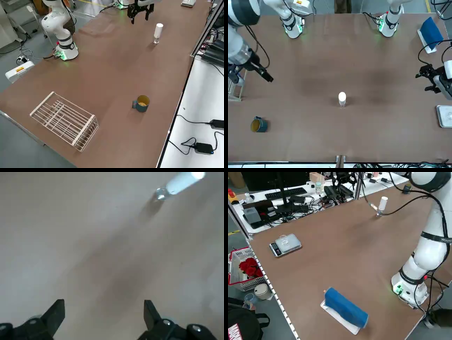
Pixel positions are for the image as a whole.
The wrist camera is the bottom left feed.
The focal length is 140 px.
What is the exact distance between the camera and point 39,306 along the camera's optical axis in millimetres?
429

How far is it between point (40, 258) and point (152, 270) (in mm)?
432

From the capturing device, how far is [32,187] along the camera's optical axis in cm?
43.8

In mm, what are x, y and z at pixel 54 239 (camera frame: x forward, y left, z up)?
(454, 194, 61)

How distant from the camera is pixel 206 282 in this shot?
2.257ft

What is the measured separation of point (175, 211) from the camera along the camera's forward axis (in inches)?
25.41

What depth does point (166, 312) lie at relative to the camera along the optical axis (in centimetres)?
59.4

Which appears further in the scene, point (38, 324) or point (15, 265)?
point (15, 265)

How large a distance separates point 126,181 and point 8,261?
51.7 cm

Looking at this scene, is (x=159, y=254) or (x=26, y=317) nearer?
(x=26, y=317)

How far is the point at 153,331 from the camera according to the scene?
0.086 m

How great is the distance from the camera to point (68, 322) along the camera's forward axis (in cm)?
45.6

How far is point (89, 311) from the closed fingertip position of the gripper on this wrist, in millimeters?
362

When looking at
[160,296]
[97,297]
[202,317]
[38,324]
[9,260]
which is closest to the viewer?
[38,324]

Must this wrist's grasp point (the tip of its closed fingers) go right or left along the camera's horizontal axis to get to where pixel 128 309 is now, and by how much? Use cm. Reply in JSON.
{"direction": "right", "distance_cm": 7.3}

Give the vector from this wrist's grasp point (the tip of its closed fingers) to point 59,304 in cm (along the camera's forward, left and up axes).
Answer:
(-2.8, 4.2, 0.6)

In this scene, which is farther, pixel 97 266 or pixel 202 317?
pixel 202 317

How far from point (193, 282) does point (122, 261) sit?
39.0 centimetres

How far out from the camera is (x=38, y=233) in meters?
0.438

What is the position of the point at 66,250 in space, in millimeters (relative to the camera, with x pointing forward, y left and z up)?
(466, 158, 26)

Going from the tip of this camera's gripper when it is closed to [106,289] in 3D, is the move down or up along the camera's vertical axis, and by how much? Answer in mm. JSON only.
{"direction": "down", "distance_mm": 66}

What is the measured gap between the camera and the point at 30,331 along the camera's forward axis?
0.087 m

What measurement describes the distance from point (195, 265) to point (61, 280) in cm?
61.9

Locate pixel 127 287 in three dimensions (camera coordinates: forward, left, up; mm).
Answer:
(538, -61, -116)

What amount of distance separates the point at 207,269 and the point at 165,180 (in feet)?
1.609

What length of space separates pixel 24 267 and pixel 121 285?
33.8 cm

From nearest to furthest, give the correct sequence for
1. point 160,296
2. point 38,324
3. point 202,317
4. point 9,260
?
point 38,324
point 9,260
point 160,296
point 202,317
